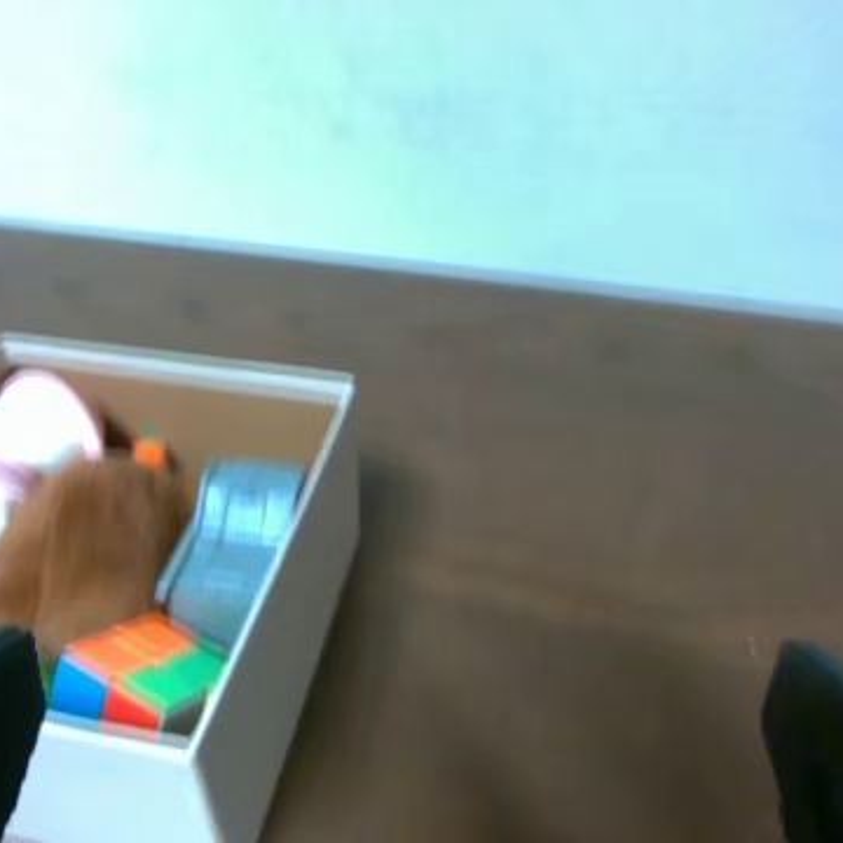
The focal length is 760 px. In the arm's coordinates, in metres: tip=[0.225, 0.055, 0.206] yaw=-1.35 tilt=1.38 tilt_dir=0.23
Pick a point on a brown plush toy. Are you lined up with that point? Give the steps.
Brown plush toy: at (78, 558)
Spot straight below the gripper: below the image
Offset right in the image ≈ -0.127 m
Offset up in the image ≈ 0.148 m
Image right, in the arm's axes = (cos(yaw), sin(yaw)) = (cos(-1.35), sin(-1.35)) = (0.219, -0.976)
Image up, in the arm's axes = (-sin(yaw), cos(yaw)) = (0.976, 0.219)
Move = offset right · image right + offset up · image up = -0.127 · (0.219, -0.976) + 0.148 · (0.976, 0.219) = (0.117, 0.156) m
Target = tip + move = (0.225, 0.055) + (0.117, 0.156) = (0.342, 0.211) m
Length of the move = √(0.117² + 0.156²) = 0.195 m
Lined up (within 0.02 m)? 0.195 ≥ 0.02, so no
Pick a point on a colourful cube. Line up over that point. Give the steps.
Colourful cube: at (134, 675)
Spot straight below the gripper: below the image
Offset right in the image ≈ -0.095 m
Offset up in the image ≈ 0.103 m
Image right, in the arm's axes = (cos(yaw), sin(yaw)) = (cos(-1.35), sin(-1.35)) = (0.219, -0.976)
Image up, in the arm's axes = (-sin(yaw), cos(yaw)) = (0.976, 0.219)
Move = offset right · image right + offset up · image up = -0.095 · (0.219, -0.976) + 0.103 · (0.976, 0.219) = (0.080, 0.115) m
Target = tip + move = (0.225, 0.055) + (0.080, 0.115) = (0.305, 0.170) m
Length of the move = √(0.080² + 0.115²) = 0.140 m
Lined up to begin with (within 0.02 m)? 0.140 ≥ 0.02, so no
